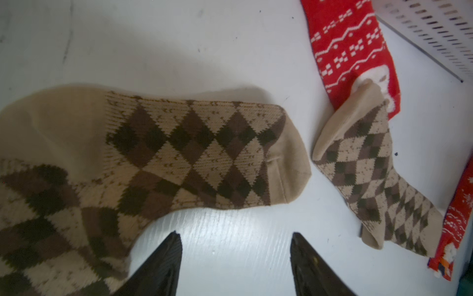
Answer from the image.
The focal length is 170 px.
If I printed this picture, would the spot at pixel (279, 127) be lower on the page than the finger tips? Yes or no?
No
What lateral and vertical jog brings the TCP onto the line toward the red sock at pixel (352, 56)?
9.9 centimetres right / 8.9 centimetres up
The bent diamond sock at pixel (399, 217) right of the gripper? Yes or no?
Yes
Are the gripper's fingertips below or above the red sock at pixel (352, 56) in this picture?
Below
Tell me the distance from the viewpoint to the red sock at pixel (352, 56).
14.0 centimetres
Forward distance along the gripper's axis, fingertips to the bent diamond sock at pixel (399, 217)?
9.8 centimetres
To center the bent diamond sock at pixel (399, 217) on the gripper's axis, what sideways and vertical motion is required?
22.6 centimetres right / 9.5 centimetres down
